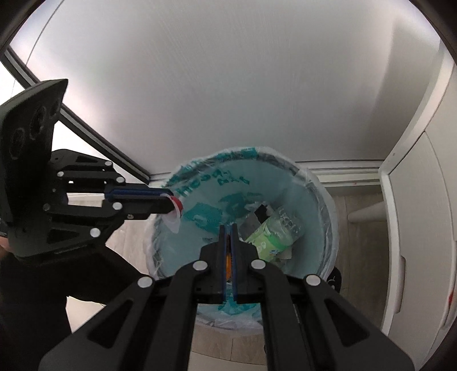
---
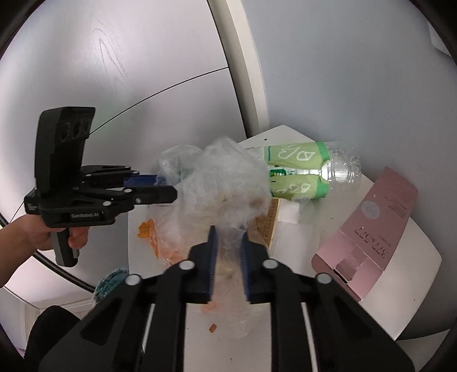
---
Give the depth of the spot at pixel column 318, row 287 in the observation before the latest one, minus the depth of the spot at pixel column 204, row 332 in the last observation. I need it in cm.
-6.4 cm
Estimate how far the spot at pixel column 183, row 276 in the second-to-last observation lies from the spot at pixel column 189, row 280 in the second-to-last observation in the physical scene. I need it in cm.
0.4 cm
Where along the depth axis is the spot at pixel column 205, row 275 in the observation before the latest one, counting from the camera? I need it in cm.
7.3 cm
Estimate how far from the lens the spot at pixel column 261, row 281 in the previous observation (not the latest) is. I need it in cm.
6.9 cm
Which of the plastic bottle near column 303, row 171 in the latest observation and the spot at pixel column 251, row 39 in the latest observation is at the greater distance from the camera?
the spot at pixel column 251, row 39 in the latest observation
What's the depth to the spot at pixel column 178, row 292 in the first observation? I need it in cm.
5.6 cm
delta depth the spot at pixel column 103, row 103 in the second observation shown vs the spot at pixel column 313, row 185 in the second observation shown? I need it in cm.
12.4 cm
